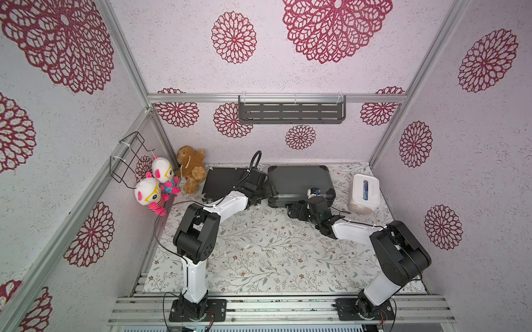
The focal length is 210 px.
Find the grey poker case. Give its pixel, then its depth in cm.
(292, 184), 100.8 cm
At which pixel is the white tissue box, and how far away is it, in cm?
(365, 197), 101.5 cm
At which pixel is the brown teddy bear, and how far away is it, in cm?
(192, 171), 100.6 cm
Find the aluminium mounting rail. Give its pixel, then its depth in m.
(285, 309), 0.769 m
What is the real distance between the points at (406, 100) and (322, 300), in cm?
94.4
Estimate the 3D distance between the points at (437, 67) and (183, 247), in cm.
112.3
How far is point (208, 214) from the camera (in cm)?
55.0
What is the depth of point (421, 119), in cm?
90.3
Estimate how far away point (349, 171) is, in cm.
120.6
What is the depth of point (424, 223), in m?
0.882
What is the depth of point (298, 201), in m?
0.998
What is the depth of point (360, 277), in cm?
83.4
